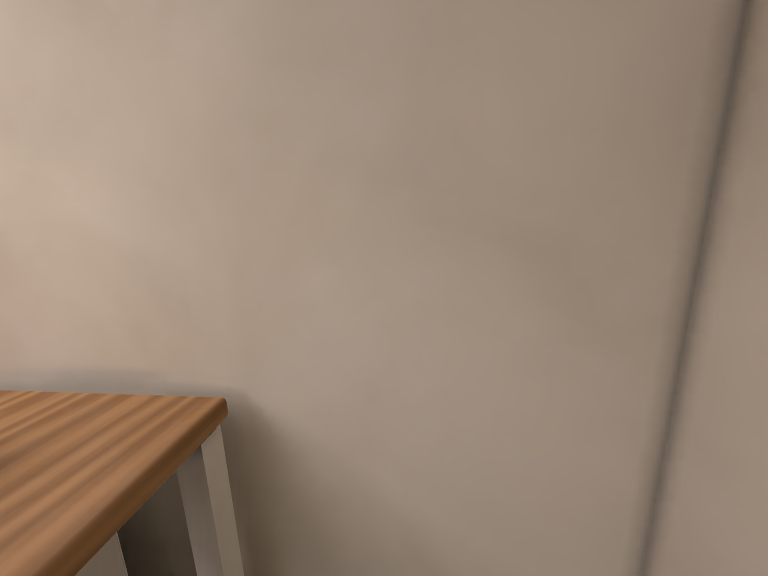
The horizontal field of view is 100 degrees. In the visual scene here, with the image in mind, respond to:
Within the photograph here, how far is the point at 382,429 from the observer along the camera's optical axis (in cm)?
60.0

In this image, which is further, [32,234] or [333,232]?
[32,234]

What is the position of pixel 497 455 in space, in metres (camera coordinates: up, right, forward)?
(-0.306, 0.207, 0.586)

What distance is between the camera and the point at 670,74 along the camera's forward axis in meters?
0.434

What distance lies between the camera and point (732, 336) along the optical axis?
43.1cm

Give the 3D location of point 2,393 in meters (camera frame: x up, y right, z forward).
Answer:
(-0.194, -0.700, 0.589)

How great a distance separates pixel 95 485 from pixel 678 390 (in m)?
0.830

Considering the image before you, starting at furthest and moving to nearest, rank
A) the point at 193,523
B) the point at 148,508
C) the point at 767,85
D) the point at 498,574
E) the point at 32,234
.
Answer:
the point at 148,508 > the point at 498,574 > the point at 32,234 > the point at 193,523 > the point at 767,85

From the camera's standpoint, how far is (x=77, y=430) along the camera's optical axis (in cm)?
47.6

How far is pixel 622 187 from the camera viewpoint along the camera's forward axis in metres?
0.470

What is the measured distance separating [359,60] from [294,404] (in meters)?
0.586

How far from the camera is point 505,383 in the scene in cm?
55.5

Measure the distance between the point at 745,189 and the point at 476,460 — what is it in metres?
0.564

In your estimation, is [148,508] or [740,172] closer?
[740,172]

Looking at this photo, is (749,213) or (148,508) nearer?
(749,213)

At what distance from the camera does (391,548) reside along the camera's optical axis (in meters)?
0.658

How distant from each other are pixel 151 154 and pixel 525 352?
0.705 m

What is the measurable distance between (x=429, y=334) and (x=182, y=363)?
18.61 inches

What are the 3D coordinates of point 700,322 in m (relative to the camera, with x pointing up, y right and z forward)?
(-0.052, 0.473, 0.480)

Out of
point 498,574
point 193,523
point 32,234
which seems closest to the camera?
point 193,523

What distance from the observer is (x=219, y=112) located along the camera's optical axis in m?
0.506

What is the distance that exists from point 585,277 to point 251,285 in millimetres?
552

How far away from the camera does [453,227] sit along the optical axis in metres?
0.507
